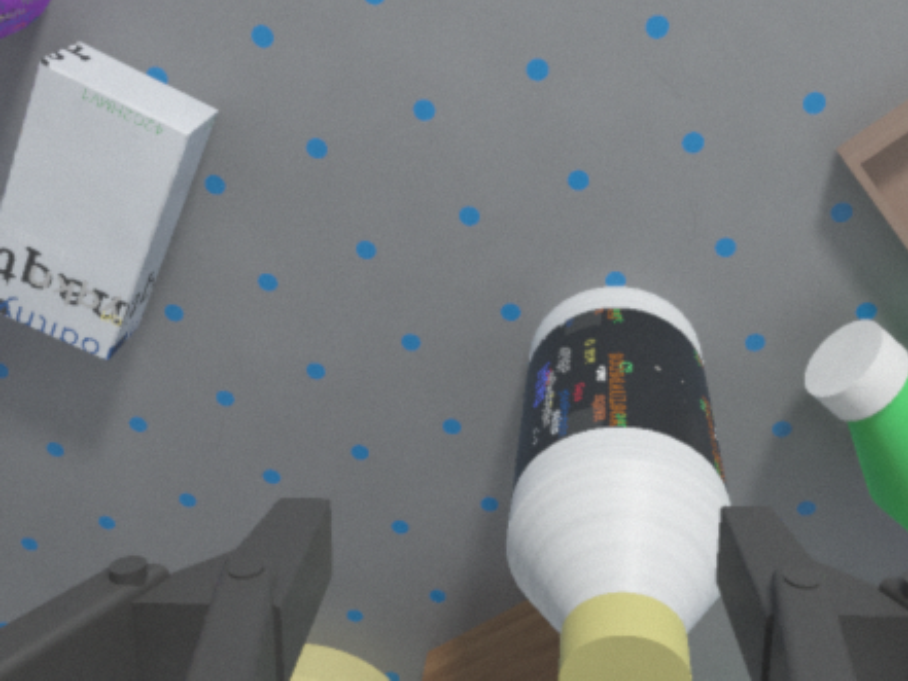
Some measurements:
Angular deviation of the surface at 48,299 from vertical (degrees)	90
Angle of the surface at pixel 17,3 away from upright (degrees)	2
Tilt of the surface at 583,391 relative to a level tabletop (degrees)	90
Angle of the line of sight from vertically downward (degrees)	31
